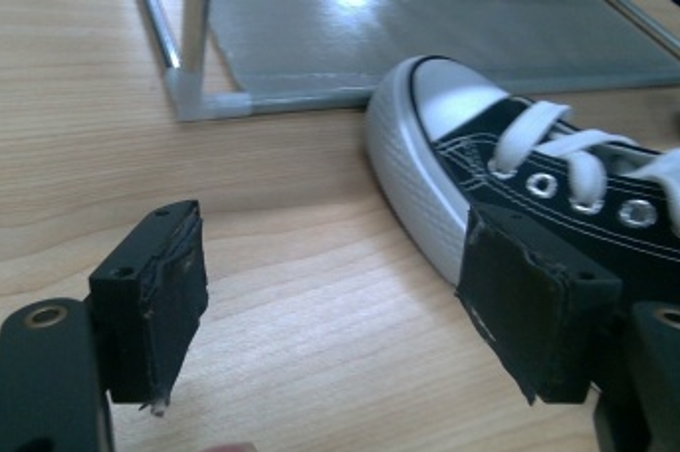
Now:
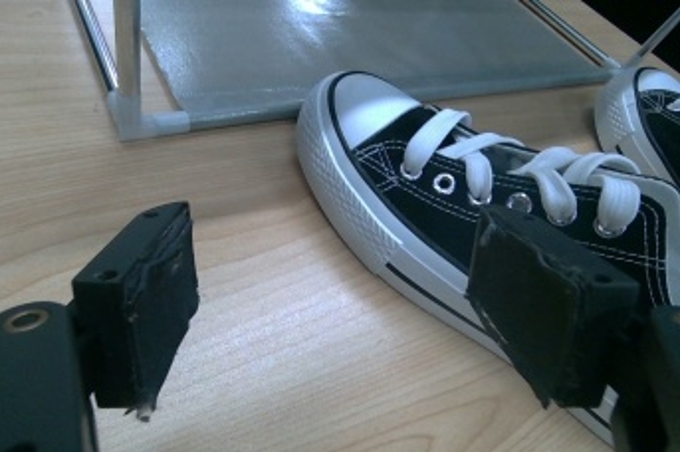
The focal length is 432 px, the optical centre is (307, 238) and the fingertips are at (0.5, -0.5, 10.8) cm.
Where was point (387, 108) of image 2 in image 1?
[474, 97]
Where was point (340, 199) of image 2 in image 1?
[416, 196]
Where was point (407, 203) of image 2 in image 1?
[496, 205]
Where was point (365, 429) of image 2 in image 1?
out of view
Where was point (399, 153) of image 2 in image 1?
[489, 148]
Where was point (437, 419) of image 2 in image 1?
out of view
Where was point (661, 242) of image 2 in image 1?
out of view
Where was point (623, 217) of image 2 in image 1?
out of view
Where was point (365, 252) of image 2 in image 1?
[441, 257]
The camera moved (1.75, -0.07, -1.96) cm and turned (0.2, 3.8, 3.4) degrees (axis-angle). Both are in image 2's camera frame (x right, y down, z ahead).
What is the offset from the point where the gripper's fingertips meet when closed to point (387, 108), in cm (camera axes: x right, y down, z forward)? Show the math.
Same point in image 1: (474, 97)
Lens distortion: small
Without the rotation = (474, 97) rotated by (-0.2, -3.8, -3.4) degrees = (433, 93)
Disparity in x = 433 - 387 = 46 px
Pixels from centre = 433 - 307 = 126 px
Depth = (focal length × move right - pixels from centre × move ahead) / disparity = (432 × 1.75 - 126 × (-1.96)) / 46 = (756 - (-246.96)) / 46 = 1002.96 / 46 = 21.8 cm
Right of the camera = (x - centre x) × depth / focal length = (387 - 307) × 21.8 / 432 = 4.0 cm
Down from the camera = (y - centre y) × depth / focal length = (108 - 238) × 21.8 / 432 = -6.6 cm
Offset = (right, down, depth) - fingertips = (4.0, -6.6, 21.8) - (0.5, -0.5, 10.8) = (3.5, -6.1, 11.0) cm
Would closing now pinch that exact spot? no
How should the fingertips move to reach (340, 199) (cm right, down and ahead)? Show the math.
Same point in image 1: (416, 196)
Lens distortion: small
Without the rotation = (416, 196) rotated by (-0.2, -3.8, -3.4) degrees = (383, 193)
Disparity in x = 383 - 340 = 43 px
Pixels from centre = 383 - 307 = 76 px
Depth = (focal length × move right - pixels from centre × move ahead) / disparity = (432 × 1.75 - 76 × (-1.96)) / 43 = (756 - (-148.96)) / 43 = 904.96 / 43 = 21.0 cm
Right of the camera = (x - centre x) × depth / focal length = (340 - 307) × 21.0 / 432 = 1.6 cm
Down from the camera = (y - centre y) × depth / focal length = (199 - 238) × 21.0 / 432 = -1.9 cm
Offset = (right, down, depth) - fingertips = (1.6, -1.9, 21.0) - (0.5, -0.5, 10.8) = (1.1, -1.4, 10.2) cm
Would closing now pinch that exact spot? no
